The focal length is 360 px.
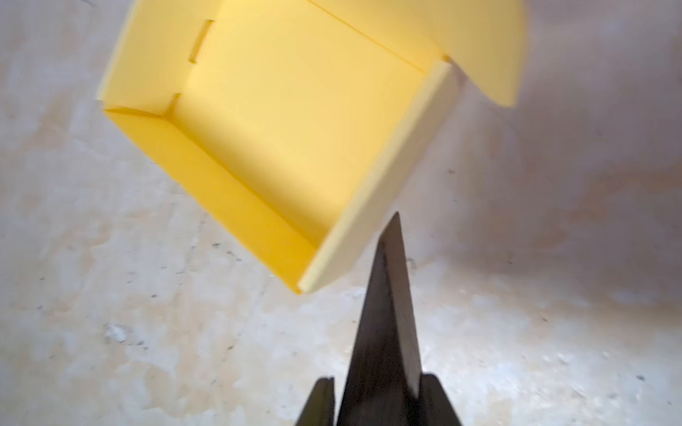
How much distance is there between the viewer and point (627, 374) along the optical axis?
13.8cm

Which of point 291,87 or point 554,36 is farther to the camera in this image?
point 291,87

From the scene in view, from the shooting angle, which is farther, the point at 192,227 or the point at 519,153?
the point at 192,227

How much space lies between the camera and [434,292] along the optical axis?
0.17 meters

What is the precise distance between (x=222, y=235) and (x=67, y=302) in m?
0.15

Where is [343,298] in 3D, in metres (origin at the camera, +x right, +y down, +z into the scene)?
(0.002, 0.041, 0.189)

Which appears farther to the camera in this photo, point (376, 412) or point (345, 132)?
point (345, 132)

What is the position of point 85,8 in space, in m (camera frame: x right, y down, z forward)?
(-0.176, -0.134, 0.262)

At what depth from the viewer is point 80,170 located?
269 millimetres

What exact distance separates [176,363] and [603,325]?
0.766 ft

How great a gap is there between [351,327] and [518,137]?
0.12 m

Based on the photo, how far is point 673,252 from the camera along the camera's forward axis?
13.0 centimetres

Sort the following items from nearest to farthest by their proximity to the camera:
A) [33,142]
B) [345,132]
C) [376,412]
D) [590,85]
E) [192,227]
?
[376,412] < [590,85] < [345,132] < [192,227] < [33,142]

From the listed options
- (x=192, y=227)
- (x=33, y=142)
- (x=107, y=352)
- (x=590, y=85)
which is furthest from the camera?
(x=33, y=142)

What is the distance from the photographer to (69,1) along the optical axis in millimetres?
269

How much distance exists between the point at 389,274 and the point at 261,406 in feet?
0.53

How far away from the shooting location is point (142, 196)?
0.25 metres

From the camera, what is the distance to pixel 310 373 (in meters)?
0.20

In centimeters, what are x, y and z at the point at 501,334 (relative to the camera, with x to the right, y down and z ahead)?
(7.2, 5.0, 15.8)

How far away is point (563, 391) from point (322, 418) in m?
0.12

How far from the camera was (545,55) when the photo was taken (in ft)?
0.47

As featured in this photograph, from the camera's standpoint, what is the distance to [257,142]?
0.20 metres

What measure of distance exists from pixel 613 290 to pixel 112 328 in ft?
0.96
